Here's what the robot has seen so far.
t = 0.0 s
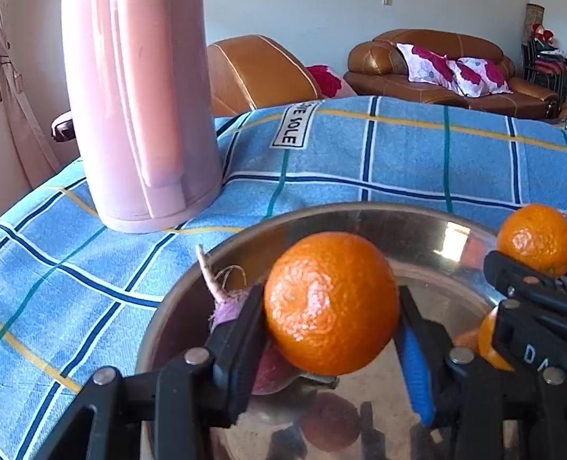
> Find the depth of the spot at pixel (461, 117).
Approximately 28.4 cm.
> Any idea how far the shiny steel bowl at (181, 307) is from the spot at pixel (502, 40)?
Approximately 424.4 cm.
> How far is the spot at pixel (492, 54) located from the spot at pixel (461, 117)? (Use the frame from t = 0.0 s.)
Approximately 329.3 cm.
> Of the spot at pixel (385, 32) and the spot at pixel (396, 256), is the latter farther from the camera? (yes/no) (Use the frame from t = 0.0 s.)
No.
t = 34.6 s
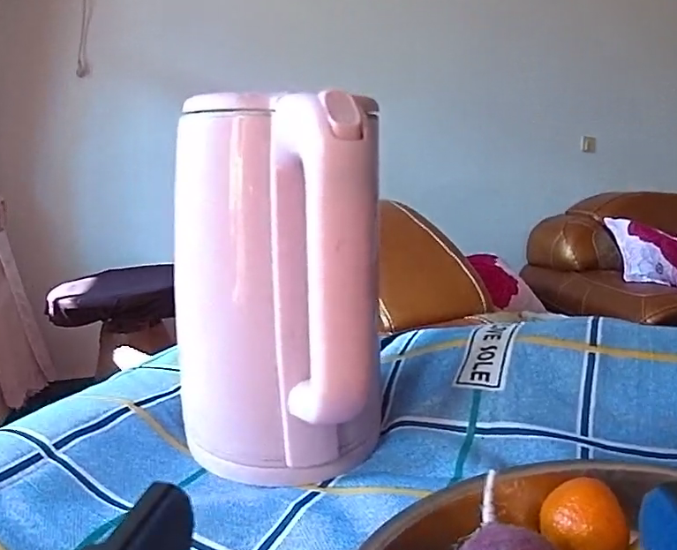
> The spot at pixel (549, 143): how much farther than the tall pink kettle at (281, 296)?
Approximately 231.0 cm.
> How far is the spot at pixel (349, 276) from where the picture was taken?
Approximately 23.0 cm.
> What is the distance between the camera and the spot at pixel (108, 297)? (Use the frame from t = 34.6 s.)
Approximately 175.8 cm.
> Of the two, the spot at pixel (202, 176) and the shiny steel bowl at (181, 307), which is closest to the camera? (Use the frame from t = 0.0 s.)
The shiny steel bowl at (181, 307).
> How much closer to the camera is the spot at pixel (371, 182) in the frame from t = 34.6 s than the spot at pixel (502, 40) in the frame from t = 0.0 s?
241.8 cm.
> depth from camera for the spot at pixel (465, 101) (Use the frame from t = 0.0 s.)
Approximately 181.6 cm.
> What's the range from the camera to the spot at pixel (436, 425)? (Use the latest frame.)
Approximately 34.7 cm.
